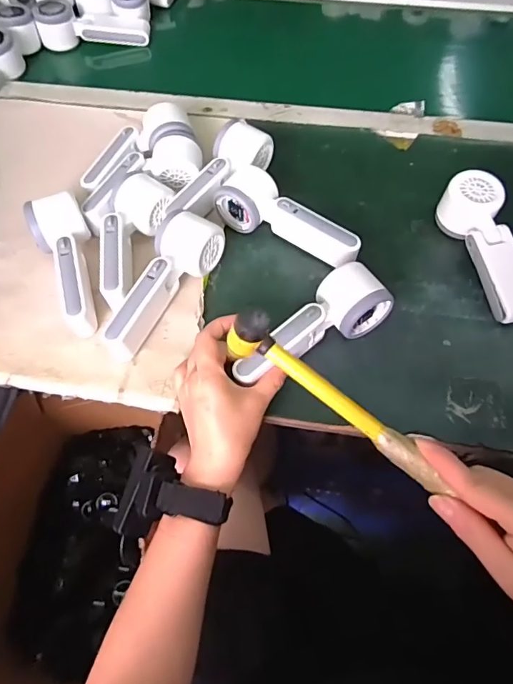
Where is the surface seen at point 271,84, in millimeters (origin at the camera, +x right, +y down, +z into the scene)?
(32, -532, 944)

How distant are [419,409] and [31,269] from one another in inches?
16.98

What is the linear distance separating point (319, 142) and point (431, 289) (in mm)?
260

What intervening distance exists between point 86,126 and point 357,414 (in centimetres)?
55.3

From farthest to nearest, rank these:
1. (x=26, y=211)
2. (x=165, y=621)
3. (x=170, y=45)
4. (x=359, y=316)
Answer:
(x=170, y=45), (x=26, y=211), (x=359, y=316), (x=165, y=621)

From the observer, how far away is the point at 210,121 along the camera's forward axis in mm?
631

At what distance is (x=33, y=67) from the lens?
29.32 inches

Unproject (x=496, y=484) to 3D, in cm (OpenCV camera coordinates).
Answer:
(15.5, 9.1, 31.0)

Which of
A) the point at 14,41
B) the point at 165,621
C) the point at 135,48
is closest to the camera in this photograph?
the point at 165,621

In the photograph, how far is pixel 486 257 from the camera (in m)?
0.479

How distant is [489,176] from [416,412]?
269 mm

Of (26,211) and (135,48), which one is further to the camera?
(135,48)

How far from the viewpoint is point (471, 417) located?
1.413ft

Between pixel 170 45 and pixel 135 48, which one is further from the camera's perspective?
pixel 170 45

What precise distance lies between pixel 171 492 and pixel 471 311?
1.112 ft

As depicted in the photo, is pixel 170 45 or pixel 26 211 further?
pixel 170 45

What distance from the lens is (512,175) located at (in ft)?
1.859

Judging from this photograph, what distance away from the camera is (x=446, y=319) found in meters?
0.474

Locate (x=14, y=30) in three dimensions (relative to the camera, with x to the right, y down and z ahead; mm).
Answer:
(-368, -474, 694)

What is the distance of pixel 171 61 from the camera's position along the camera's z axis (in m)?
0.857

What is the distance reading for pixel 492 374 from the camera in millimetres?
446

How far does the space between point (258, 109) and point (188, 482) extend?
0.505 meters

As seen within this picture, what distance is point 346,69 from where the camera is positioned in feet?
3.139
